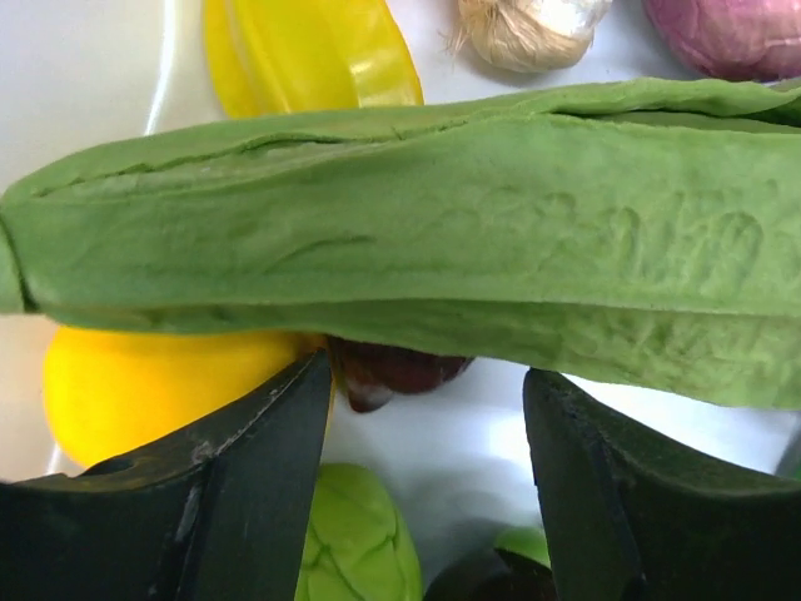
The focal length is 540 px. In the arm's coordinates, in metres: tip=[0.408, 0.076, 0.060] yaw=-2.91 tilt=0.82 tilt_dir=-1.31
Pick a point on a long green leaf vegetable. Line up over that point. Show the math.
Long green leaf vegetable: at (511, 249)
Going straight down, the gripper lands at: (423, 373)
Offset right in the picture: about 0.019 m
Offset up in the picture: about 0.033 m
Picture right, in the arm's axes = (cos(yaw), sin(yaw)) = (cos(-2.91), sin(-2.91)) = (-0.973, -0.230)
Picture up, in the arm's axes = (-sin(yaw), cos(yaw)) = (0.230, -0.973)
Move = offset right * picture right + offset up * picture up = 0.019 * (-0.973, -0.230) + 0.033 * (0.230, -0.973) = (-0.011, -0.036) m
Target = tip + move = (0.408, 0.076) + (-0.011, -0.036) = (0.397, 0.040) m
Length of the move = sqrt((-0.011)^2 + (-0.036)^2) = 0.038 m
Lined up before the move (within 0.02 m)? 0.038 >= 0.02, so no
